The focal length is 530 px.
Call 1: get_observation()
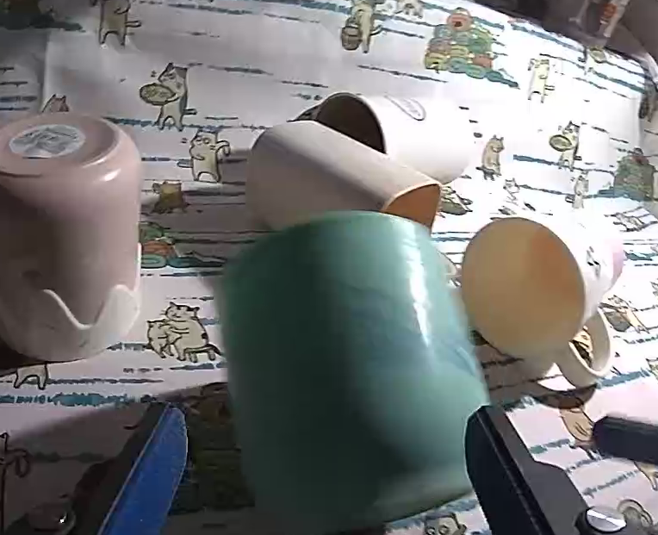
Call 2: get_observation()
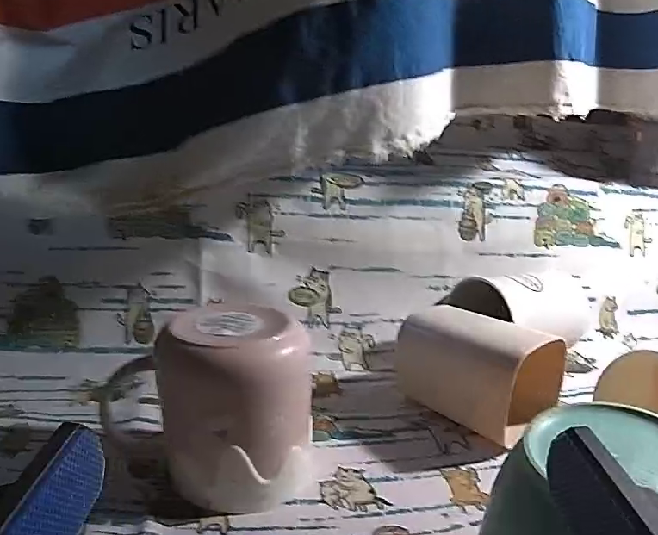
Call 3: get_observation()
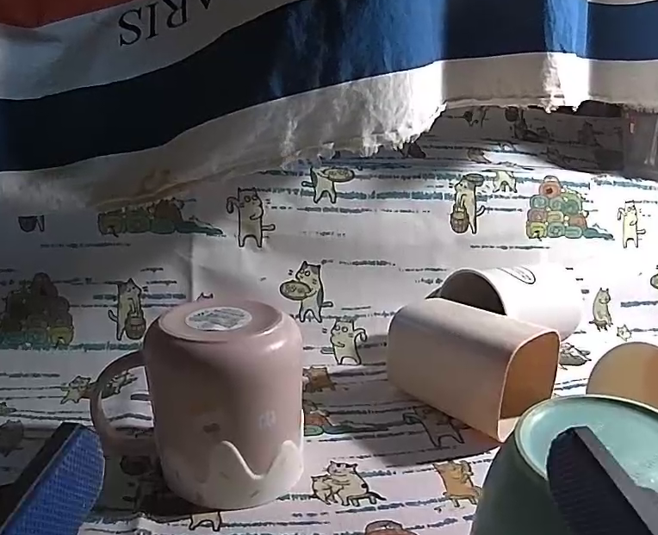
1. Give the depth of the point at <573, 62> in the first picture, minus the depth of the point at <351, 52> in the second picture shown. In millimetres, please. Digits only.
142
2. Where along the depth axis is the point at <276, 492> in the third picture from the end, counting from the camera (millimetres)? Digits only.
141
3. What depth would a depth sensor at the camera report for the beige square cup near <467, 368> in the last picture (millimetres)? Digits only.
311
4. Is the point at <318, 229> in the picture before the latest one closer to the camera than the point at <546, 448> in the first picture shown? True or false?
false
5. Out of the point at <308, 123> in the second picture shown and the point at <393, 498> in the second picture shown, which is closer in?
point at <393, 498> in the second picture shown
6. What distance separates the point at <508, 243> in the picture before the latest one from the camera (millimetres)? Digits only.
483
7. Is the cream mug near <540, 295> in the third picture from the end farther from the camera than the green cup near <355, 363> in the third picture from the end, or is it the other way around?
cream mug
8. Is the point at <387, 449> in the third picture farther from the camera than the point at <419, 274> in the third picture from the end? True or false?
true
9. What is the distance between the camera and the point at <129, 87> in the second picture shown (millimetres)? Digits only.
378
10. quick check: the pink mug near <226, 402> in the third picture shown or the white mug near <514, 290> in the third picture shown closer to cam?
pink mug
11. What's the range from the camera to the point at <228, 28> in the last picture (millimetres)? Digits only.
345
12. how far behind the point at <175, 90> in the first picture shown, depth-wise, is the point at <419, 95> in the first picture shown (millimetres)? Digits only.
67
